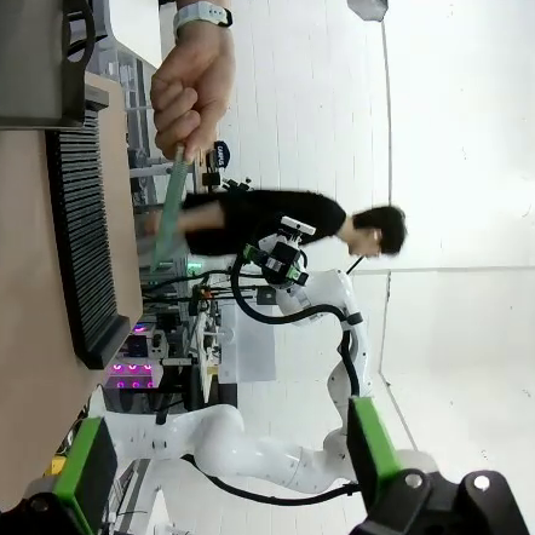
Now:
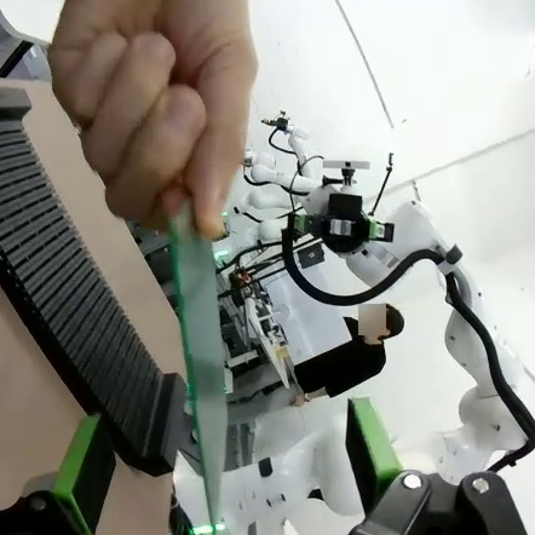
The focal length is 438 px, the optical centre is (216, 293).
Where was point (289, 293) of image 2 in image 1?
[238, 321]
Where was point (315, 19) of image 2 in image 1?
[362, 98]
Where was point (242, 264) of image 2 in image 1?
[209, 282]
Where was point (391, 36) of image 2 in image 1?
[423, 138]
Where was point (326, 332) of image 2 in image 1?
[255, 365]
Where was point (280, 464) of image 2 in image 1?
[172, 421]
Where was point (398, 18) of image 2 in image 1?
[436, 125]
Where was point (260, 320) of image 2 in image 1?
[205, 334]
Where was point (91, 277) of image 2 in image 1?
[100, 230]
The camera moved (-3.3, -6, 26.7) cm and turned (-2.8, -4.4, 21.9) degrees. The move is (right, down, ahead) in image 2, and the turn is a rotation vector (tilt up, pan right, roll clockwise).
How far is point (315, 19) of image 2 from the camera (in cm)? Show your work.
In image 1: (362, 98)
Lens distortion: too large to triangulate
Depth ≈ 340.3 cm
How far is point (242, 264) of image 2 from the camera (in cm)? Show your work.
In image 1: (209, 282)
Lens distortion: small
Corrected for the turn = (209, 282) rotated by (2.8, 4.4, -21.9) degrees = (234, 258)
Disparity in x = 234 - 242 = -8 px, too small to triangulate
Depth ≈ 254.5 cm
